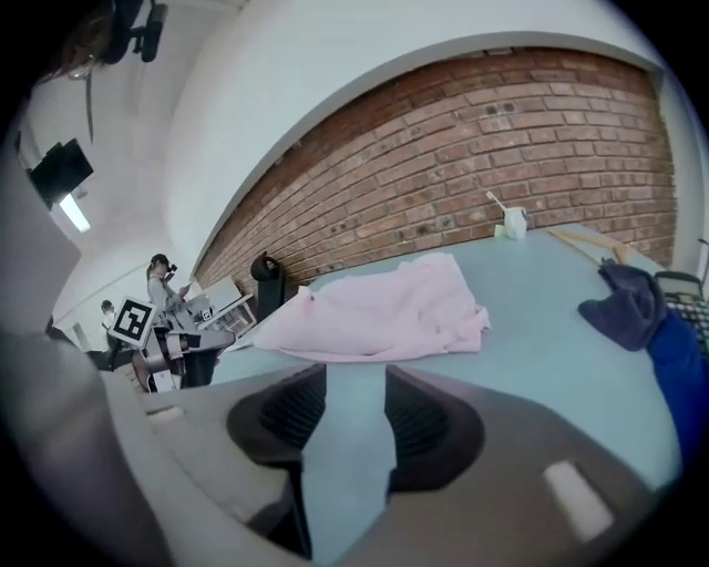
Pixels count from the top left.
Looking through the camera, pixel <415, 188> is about 56 centimeters away.
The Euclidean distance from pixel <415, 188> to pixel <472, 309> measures 54 centimeters.
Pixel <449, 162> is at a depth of 47 centimeters.
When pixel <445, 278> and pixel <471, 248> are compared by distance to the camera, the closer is pixel <445, 278>.
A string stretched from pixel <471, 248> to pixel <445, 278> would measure 28 centimeters.
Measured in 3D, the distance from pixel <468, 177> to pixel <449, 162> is 9 centimeters.
